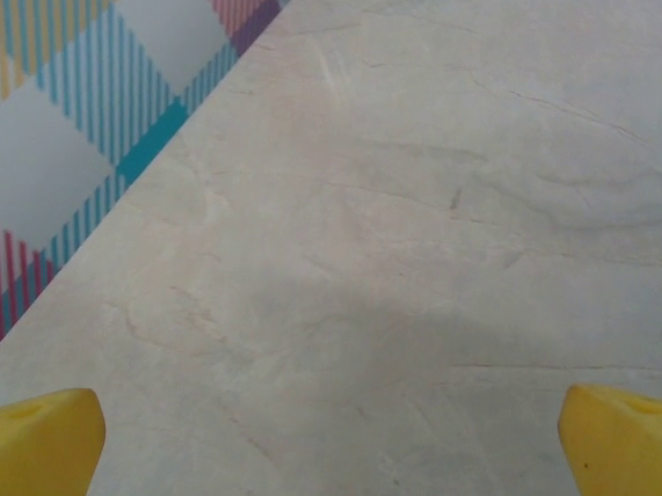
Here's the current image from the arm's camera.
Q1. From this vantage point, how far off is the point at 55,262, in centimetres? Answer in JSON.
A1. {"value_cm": 34.1}

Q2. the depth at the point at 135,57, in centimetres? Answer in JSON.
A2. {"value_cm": 36.0}

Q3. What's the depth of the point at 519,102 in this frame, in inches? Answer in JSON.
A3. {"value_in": 9.6}

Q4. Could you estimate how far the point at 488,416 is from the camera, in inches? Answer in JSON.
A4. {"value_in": 6.3}

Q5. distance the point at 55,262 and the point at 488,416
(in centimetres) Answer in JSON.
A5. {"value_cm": 32.4}

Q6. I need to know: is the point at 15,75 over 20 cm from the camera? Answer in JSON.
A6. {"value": true}

